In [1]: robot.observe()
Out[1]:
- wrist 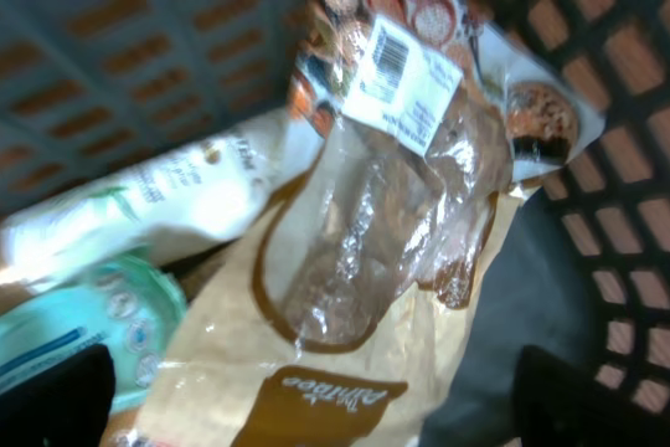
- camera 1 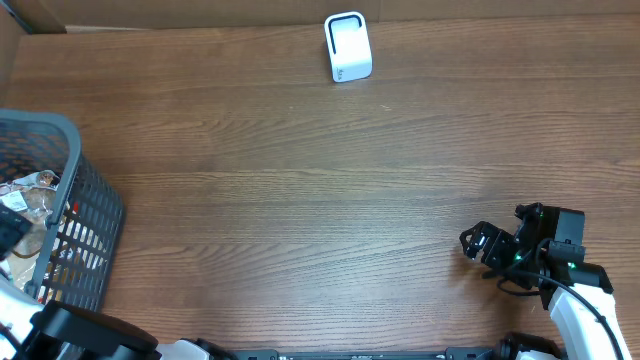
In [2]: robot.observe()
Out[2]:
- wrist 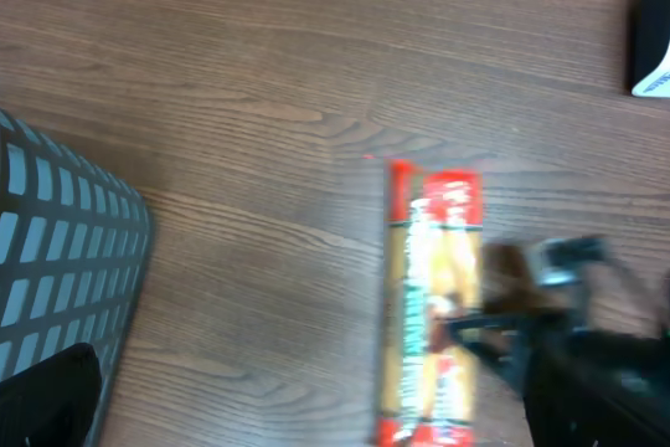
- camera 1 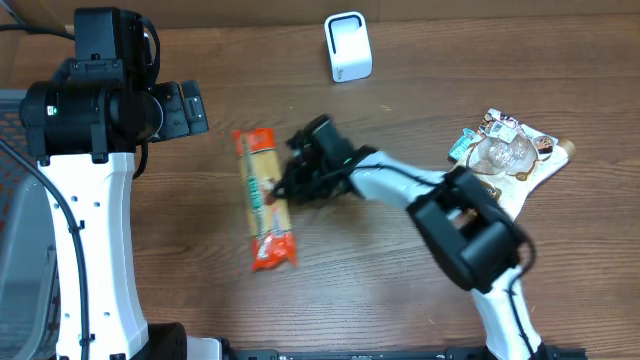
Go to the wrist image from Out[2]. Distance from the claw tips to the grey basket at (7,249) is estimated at nineteen centimetres.
